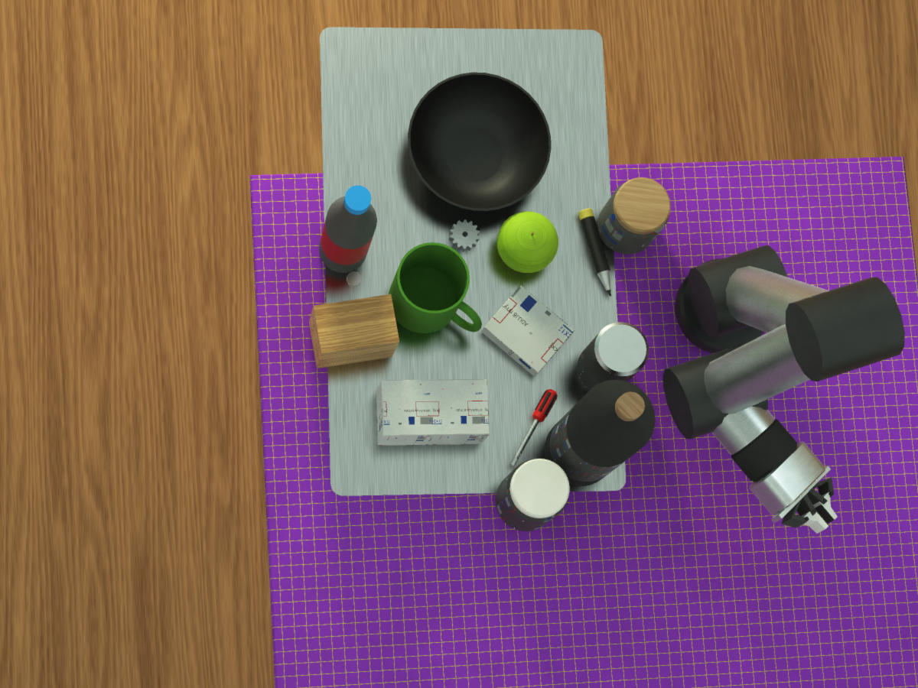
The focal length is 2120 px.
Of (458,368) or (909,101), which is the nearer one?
(458,368)

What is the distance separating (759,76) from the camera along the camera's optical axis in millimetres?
3728

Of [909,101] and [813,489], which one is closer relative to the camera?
[813,489]

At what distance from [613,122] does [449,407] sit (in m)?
1.261

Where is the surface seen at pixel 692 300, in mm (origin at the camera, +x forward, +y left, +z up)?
(2611, -287, 54)

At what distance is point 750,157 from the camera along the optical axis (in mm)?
3694

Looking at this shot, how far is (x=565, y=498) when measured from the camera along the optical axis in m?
2.481

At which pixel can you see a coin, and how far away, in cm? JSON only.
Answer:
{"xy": [353, 278], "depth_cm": 262.4}

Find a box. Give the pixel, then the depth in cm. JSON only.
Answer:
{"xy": [432, 412], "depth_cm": 253.0}

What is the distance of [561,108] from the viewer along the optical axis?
270.8 centimetres

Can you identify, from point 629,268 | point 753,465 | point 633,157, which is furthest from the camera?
point 633,157

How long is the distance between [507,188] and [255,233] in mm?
320

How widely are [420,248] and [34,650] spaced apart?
1.200 metres

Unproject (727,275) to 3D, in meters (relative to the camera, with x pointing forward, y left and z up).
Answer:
(2.543, -0.321, 0.082)

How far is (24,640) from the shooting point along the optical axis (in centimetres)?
336.6

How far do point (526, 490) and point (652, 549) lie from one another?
0.217 metres

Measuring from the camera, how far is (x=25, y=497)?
3.413 m

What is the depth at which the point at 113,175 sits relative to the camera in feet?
11.624

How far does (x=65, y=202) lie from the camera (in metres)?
3.523
